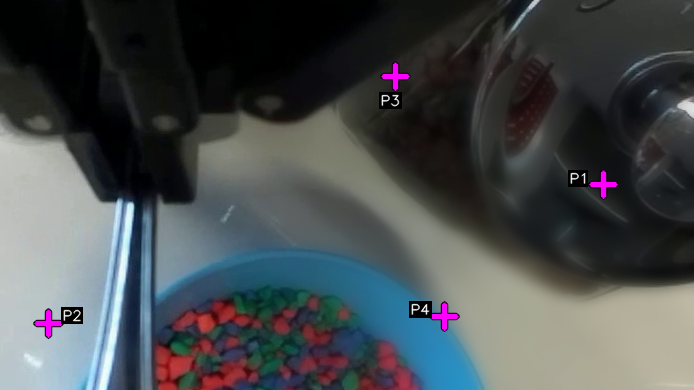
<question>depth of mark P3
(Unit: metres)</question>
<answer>0.284 metres</answer>
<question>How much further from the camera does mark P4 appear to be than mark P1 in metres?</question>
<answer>0.118 metres</answer>
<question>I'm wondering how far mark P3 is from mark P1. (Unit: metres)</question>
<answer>0.084 metres</answer>
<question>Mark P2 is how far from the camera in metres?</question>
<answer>0.284 metres</answer>
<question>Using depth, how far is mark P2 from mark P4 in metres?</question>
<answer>0.192 metres</answer>
